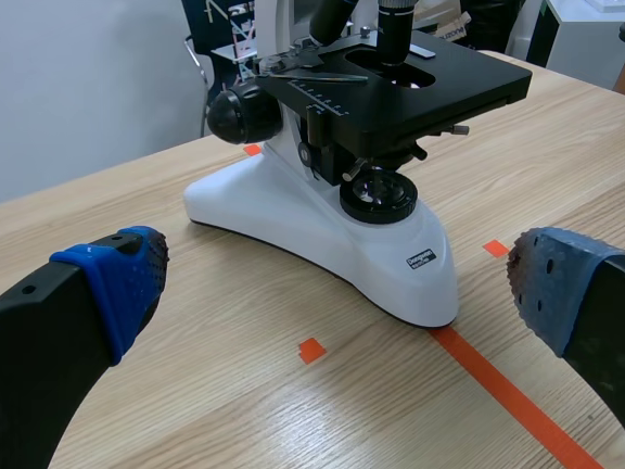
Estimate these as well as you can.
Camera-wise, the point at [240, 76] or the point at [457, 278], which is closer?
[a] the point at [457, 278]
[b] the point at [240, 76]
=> a
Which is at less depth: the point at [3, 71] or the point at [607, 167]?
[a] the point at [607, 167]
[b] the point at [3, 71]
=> a
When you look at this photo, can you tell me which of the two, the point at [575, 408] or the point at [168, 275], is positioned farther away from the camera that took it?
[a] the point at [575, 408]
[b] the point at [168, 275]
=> b
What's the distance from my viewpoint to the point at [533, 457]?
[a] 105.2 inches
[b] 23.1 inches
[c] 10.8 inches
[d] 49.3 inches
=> c
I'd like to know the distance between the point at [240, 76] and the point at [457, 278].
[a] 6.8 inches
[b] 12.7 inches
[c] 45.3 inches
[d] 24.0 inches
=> c
